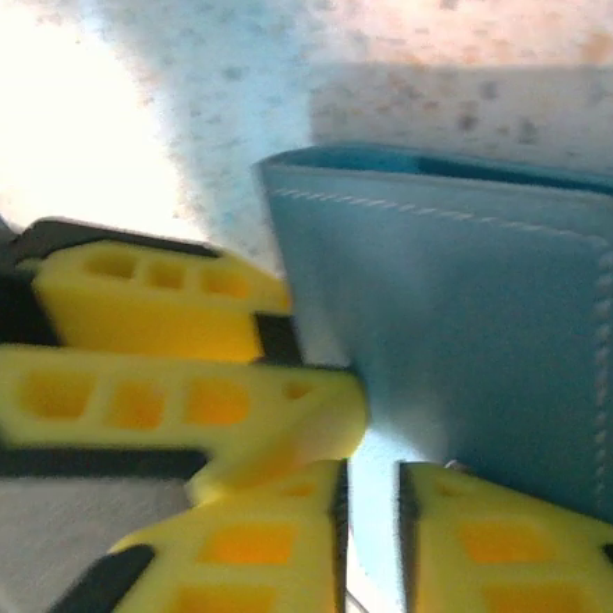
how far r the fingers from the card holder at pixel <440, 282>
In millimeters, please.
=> roughly 41 mm
